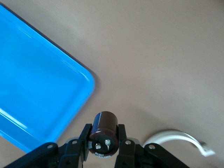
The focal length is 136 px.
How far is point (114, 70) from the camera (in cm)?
32.5
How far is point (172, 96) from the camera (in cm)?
33.1
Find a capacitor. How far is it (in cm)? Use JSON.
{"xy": [104, 131], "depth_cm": 12.7}
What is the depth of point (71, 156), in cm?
9.1
